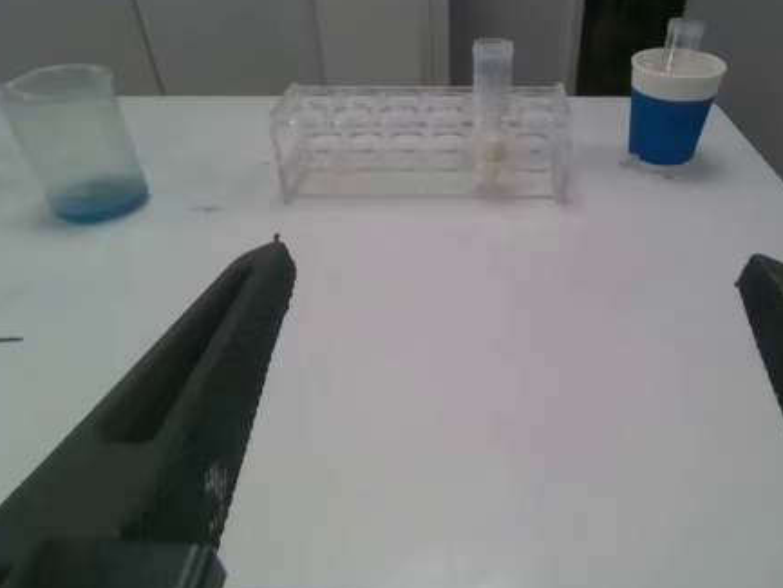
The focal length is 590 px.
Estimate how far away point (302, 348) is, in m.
0.354
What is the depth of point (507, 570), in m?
0.249
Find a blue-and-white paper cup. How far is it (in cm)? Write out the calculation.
Pixel: (675, 91)
Edges: (632, 106), (708, 109)
Span in pixels = √((708 − 632)² + (109 − 106)²) = 76 px
Actual span ≈ 6.2 cm
Distance from the camera = focal length × actual span / span in pixels = 590 × 6.2 / 76 = 48.1 cm
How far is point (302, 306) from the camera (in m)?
0.385
